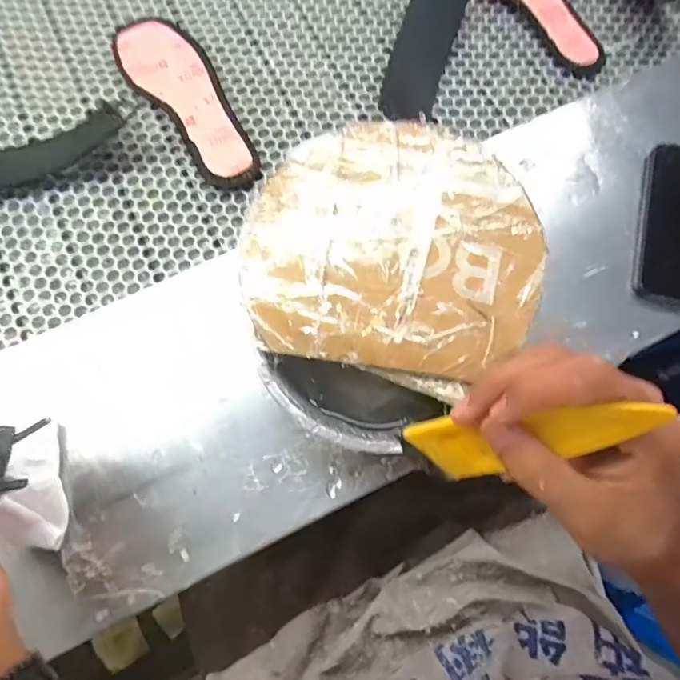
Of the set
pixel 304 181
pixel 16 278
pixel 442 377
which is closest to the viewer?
pixel 442 377

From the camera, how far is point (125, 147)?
0.500 m

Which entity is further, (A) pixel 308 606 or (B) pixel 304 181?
(A) pixel 308 606

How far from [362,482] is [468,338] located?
144 mm

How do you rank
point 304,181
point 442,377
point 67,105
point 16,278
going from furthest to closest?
point 67,105
point 16,278
point 304,181
point 442,377

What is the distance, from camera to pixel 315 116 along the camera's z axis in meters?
0.506

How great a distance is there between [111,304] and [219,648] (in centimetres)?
35.0

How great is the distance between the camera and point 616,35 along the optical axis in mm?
531

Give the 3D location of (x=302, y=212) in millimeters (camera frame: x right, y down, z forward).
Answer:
(-29, -98, 366)

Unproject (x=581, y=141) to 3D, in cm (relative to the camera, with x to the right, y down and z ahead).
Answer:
(23.5, -19.4, 46.3)

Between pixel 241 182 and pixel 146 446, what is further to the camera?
pixel 241 182

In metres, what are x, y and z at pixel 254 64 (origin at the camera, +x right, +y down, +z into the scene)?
(-0.095, -0.306, 0.527)

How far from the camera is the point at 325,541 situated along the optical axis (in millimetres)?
501

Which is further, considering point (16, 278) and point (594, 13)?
point (594, 13)

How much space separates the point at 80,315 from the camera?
450 mm

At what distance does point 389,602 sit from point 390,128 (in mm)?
410

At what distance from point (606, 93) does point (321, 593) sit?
0.594 meters

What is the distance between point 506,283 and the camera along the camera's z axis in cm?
34.6

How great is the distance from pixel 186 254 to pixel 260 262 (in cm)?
14.0

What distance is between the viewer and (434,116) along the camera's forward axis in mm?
502

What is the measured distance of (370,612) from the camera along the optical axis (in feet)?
1.395

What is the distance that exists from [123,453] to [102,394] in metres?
0.058

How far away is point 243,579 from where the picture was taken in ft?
1.580
